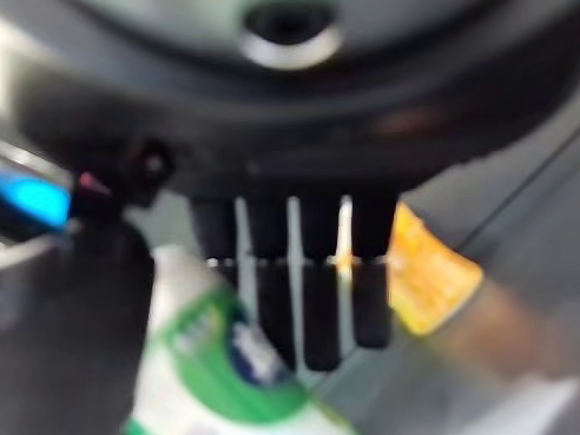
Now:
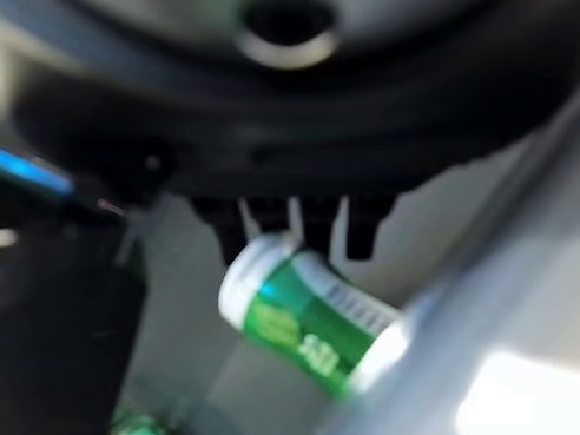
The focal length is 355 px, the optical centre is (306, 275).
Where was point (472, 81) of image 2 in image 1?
on the gripper
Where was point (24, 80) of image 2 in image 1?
on the gripper
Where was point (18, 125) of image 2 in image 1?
on the gripper
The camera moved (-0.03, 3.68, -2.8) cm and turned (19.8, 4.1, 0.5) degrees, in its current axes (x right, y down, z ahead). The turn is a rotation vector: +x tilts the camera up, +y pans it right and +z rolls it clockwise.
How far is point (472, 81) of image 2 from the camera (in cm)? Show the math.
Match in image 1: it moves with the camera, so can't triangulate
Estimated depth ≈ 4.9 cm
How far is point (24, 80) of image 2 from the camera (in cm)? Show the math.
Match in image 1: it moves with the camera, so can't triangulate
Estimated depth ≈ 4.7 cm
